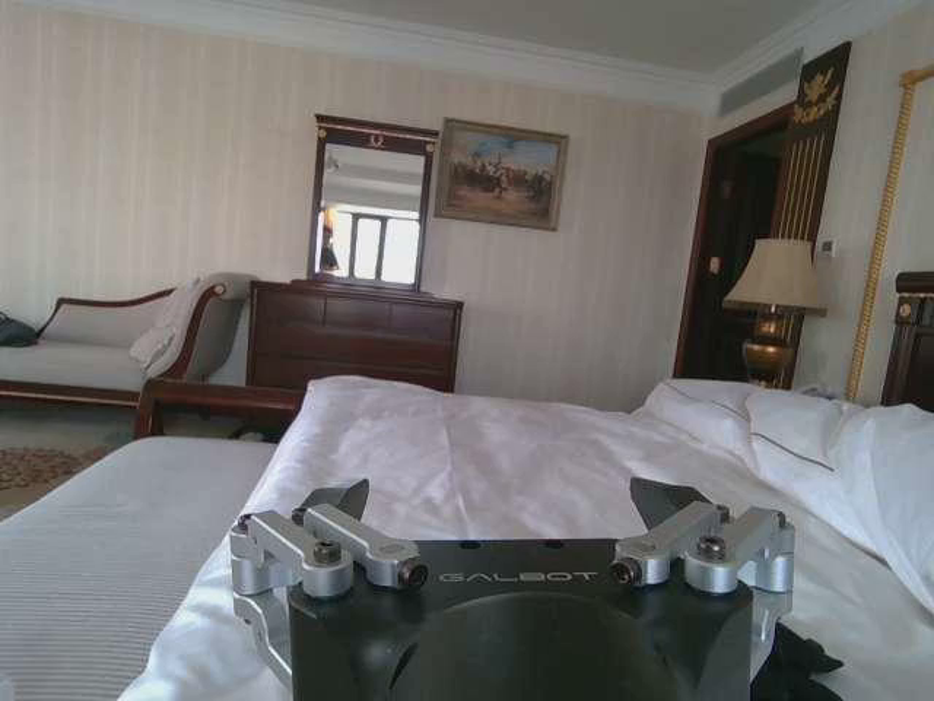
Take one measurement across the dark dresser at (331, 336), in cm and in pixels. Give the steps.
Physical size ≈ 112.6 cm
Endpoints: (249, 330), (457, 347)
Size in the image = √((457 - 249)² + (347 - 330)²) = 209 px
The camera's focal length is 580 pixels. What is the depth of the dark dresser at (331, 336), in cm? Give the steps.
Distance from the camera = focal length × physical size / size in the image = 580 × 112.6 / 209 = 312.5 cm
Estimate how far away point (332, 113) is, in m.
3.42
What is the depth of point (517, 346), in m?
3.77
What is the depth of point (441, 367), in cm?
324.2
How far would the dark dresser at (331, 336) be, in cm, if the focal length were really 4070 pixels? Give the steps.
Distance from the camera = focal length × physical size / size in the image = 4070 × 112.6 / 209 = 2192.7 cm
